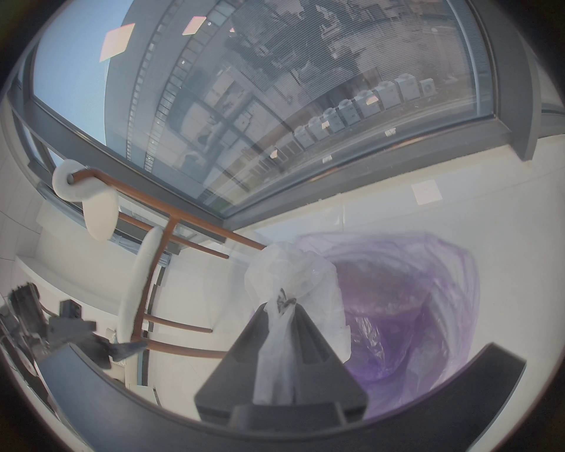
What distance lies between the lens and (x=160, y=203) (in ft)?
1.152

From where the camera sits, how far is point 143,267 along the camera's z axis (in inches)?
11.46
